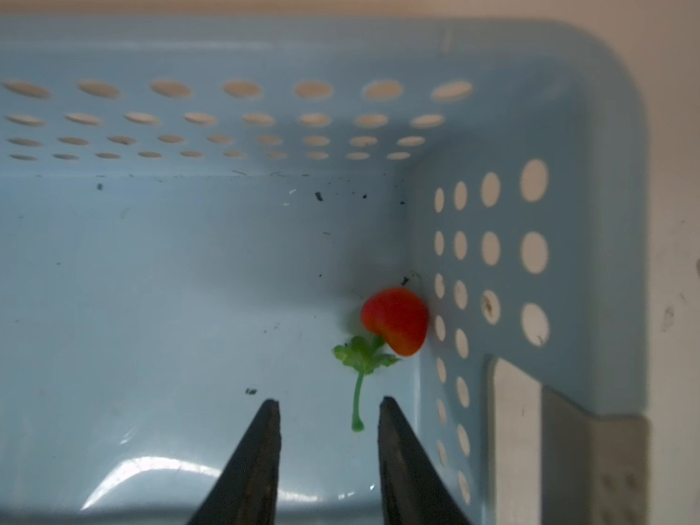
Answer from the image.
What's the horizontal offset of the light blue perforated basket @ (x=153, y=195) from the tool tip in this view? Answer in inches. Number only. Count right as positive.
Answer:
-2.9
What's the forward offset of the light blue perforated basket from the fingertips along the tool axis? Answer in inches. Number only.
Answer:
2.8
